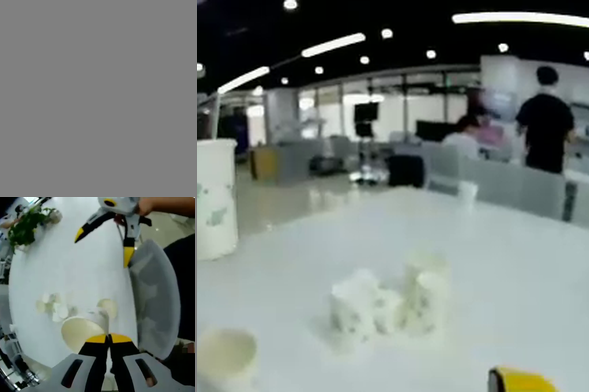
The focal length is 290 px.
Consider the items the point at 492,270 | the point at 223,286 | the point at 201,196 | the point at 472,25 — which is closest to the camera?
the point at 201,196

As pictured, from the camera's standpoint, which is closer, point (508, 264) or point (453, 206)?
point (508, 264)

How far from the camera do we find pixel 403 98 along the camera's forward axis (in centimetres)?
659.4

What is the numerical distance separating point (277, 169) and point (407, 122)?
3.12m

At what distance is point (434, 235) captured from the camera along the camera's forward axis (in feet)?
2.69

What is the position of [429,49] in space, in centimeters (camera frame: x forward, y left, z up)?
(534.3, -89.2, 296.0)

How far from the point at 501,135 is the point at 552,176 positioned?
7.158ft

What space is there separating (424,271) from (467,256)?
29.6 centimetres

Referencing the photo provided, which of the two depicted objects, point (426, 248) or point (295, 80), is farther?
point (295, 80)

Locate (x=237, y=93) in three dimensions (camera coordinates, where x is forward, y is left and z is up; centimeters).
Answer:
(607.1, 360.8, 269.7)

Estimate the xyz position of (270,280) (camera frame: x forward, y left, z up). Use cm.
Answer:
(51.7, 24.1, -16.8)

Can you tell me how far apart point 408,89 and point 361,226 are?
6259 millimetres

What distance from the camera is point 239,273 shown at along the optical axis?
0.54 m

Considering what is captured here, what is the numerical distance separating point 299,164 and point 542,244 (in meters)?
5.70

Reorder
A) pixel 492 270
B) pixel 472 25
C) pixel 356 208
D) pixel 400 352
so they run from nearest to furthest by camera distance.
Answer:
1. pixel 400 352
2. pixel 492 270
3. pixel 356 208
4. pixel 472 25

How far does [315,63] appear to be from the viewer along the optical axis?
6.42m

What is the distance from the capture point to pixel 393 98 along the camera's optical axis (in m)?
6.67

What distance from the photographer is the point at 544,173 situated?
1.09m

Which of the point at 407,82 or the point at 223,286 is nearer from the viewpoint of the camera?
the point at 223,286

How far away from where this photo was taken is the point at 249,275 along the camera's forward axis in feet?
1.73

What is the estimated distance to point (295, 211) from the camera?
397.1cm

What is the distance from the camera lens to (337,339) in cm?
37.1

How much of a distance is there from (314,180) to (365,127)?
1.79 m
